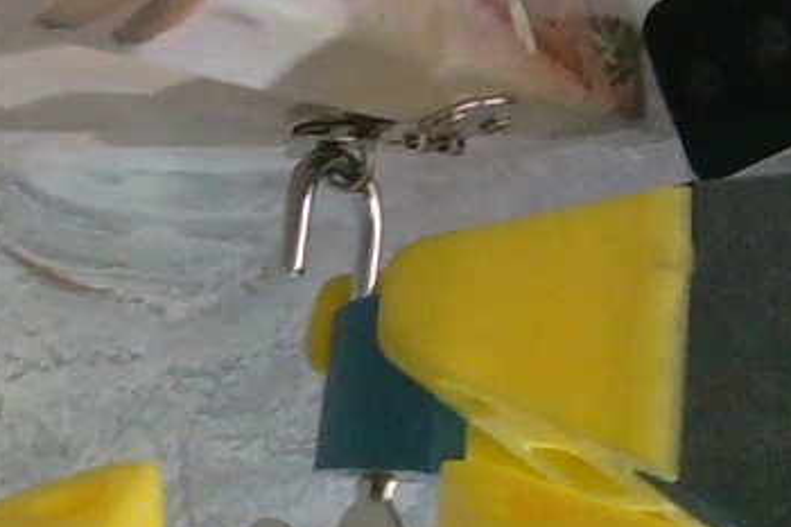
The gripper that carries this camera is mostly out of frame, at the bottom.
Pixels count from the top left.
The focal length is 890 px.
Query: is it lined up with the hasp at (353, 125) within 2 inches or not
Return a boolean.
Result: True
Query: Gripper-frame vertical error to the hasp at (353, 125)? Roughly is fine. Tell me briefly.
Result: Shift 1 inch up.
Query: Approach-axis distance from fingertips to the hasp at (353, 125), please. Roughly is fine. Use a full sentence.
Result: The forward distance from the fingertips along the gripper's axis to the hasp at (353, 125) is 2 inches.
